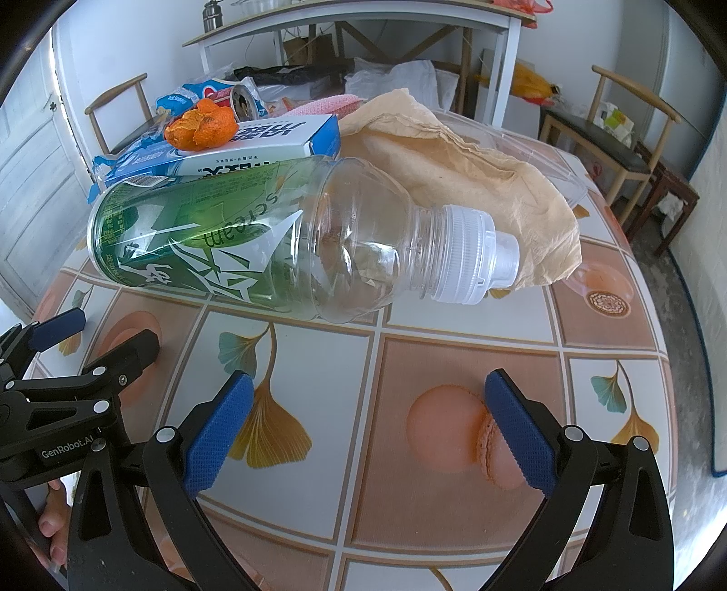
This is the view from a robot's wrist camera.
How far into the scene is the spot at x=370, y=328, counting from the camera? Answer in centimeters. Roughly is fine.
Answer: approximately 15 cm
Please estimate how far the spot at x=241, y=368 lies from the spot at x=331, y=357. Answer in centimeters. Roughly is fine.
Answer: approximately 5 cm
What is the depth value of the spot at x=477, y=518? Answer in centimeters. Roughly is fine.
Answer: approximately 9 cm
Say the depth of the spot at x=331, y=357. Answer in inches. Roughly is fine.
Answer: approximately 5 in
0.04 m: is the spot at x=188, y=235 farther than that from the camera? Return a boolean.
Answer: true
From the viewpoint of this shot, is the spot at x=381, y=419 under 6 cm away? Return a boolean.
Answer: false
